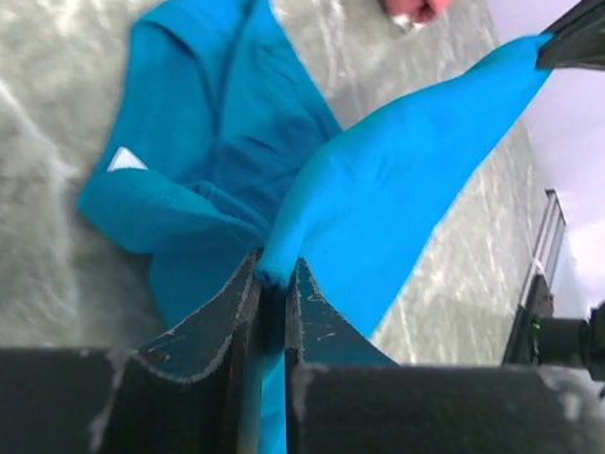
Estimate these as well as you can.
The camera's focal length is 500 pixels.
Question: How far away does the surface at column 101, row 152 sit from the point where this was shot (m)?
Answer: 0.230 m

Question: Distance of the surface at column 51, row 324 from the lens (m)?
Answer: 0.208 m

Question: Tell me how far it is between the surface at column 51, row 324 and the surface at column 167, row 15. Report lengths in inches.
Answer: 6.4 in

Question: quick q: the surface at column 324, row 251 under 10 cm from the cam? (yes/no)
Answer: No

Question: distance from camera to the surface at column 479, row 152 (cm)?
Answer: 26.2 cm

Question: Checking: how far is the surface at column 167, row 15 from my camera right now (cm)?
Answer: 25.5 cm

